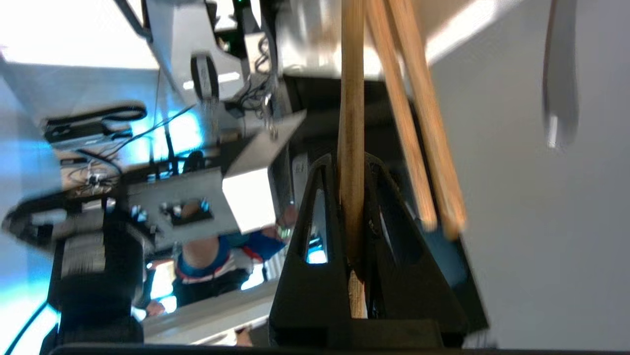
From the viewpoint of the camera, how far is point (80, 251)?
1.075ft

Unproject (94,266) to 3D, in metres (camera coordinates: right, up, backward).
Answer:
(-0.225, -0.087, -0.324)

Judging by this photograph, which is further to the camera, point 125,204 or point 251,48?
point 251,48

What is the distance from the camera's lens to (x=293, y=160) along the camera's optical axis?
36.0 centimetres

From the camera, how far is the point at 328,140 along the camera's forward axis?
1.179 feet

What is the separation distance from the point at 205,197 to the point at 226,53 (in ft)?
1.282

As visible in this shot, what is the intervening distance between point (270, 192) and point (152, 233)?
154mm

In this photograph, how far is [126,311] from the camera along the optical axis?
13.01 inches

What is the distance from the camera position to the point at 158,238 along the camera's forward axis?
15.51 inches

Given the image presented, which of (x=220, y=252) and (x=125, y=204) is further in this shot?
(x=220, y=252)

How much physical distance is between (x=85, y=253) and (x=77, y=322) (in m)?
0.067

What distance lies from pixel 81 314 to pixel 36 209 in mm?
118

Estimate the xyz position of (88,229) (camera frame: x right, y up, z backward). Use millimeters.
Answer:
(-239, -50, -335)

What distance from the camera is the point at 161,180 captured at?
34.1 centimetres

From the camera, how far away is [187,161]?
352 millimetres

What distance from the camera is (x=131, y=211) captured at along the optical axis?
358 mm

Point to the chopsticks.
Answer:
(352, 148)

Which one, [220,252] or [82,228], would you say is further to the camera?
[220,252]
